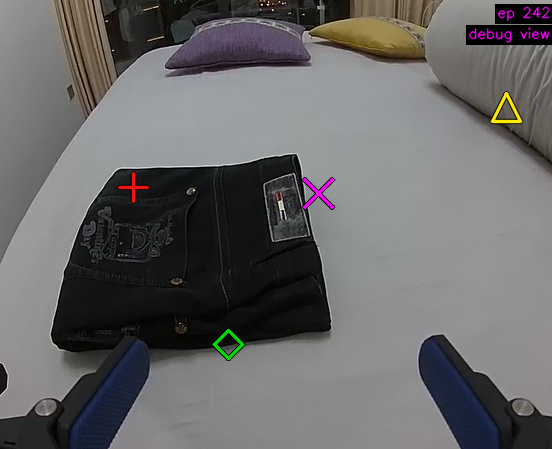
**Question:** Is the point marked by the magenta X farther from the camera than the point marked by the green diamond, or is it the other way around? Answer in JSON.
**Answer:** {"estimate": "point marked by the magenta X"}

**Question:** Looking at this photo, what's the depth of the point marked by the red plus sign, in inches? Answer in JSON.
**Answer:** {"estimate_in": 13.3}

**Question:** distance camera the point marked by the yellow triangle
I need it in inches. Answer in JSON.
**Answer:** {"estimate_in": 20.5}

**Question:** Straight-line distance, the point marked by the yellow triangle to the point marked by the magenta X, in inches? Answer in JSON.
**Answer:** {"estimate_in": 18.6}

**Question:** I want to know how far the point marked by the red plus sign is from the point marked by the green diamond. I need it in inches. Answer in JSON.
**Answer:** {"estimate_in": 7.9}

